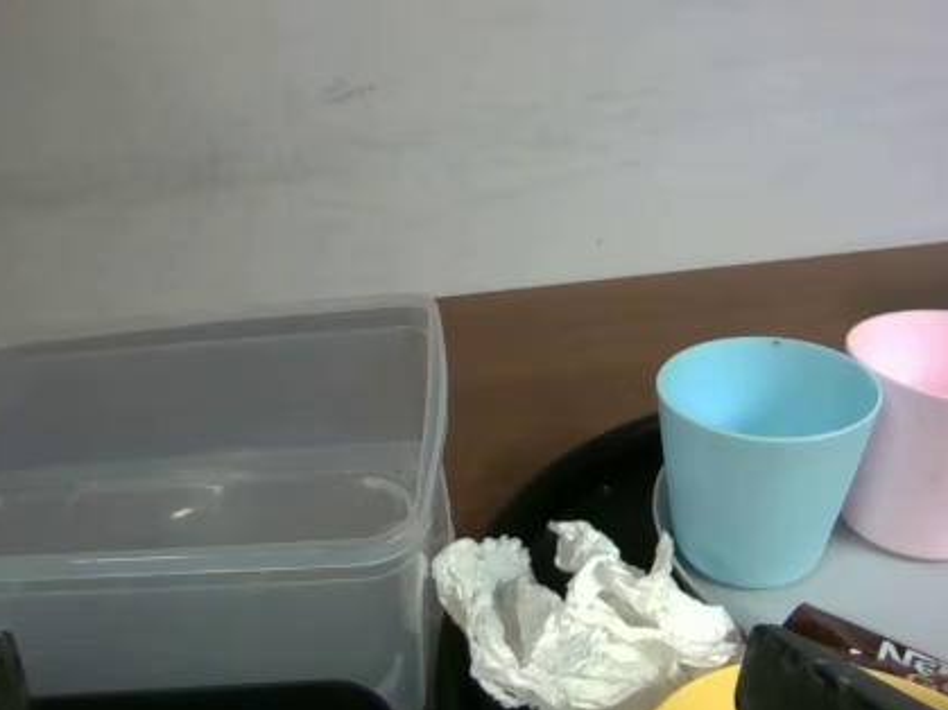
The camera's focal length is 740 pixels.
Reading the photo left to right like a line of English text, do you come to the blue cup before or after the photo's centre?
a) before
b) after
b) after
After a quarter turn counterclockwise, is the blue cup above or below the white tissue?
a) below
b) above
b) above
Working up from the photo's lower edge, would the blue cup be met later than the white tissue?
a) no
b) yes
b) yes
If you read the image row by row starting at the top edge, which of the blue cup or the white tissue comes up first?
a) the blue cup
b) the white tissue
a) the blue cup
